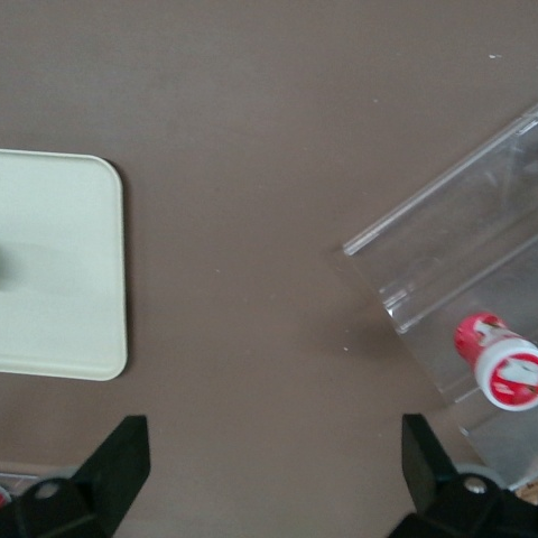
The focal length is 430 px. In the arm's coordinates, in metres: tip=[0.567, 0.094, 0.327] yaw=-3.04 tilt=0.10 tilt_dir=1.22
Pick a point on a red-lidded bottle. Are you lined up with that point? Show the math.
Red-lidded bottle: pixel (504, 361)
Spot straight below the gripper: (310, 251)
Error right in the picture: about 0.149 m
Error up in the picture: about -0.054 m
Picture right, in the arm's axes = (cos(yaw), sin(yaw)) = (cos(-3.04), sin(-3.04)) = (-0.995, -0.101)
Picture up, in the arm's axes = (-sin(yaw), cos(yaw)) = (0.101, -0.995)
Move = error right * picture right + error up * picture up = 0.149 * (-0.995, -0.101) + (-0.054) * (0.101, -0.995) = (-0.154, 0.039) m
New position = tip + move = (0.567, 0.094) + (-0.154, 0.039) = (0.413, 0.133) m
Length of the move = sqrt((-0.154)^2 + 0.039^2) = 0.159 m
Lined up (within 0.02 m)? 0.159 >= 0.02, so no
